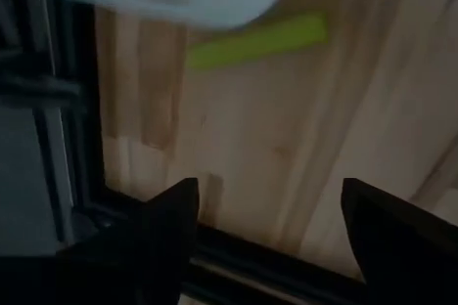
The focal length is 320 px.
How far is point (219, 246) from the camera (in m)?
0.26
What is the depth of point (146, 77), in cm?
22.2
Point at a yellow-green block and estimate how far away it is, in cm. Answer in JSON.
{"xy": [297, 32], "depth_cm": 15.9}
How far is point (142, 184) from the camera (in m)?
0.27
